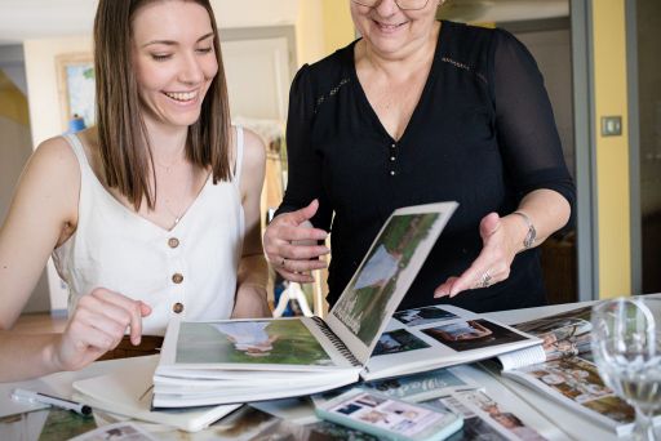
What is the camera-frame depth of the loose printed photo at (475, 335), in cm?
100.4
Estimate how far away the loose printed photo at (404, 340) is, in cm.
98.9
